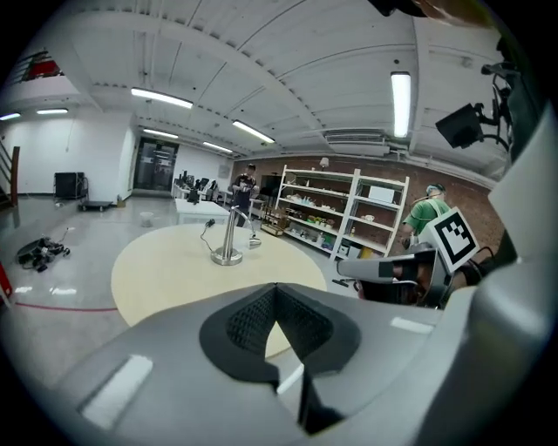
Is the lamp at (228, 241) or is the point at (327, 192) the farther one from the camera?
A. the lamp at (228, 241)
B. the point at (327, 192)
Answer:
B. the point at (327, 192)
Depth check: which is nearer the camera, the point at (297, 188) or the point at (226, 146)?
A. the point at (297, 188)
B. the point at (226, 146)
Answer:
A. the point at (297, 188)
Give me the range from the camera to the point at (243, 131).
A. 25 feet
B. 12 feet
Answer:
B. 12 feet
Quick sanity check: the point at (382, 167) more than 20 feet out from the camera?
A. No
B. Yes
Answer:
A. No
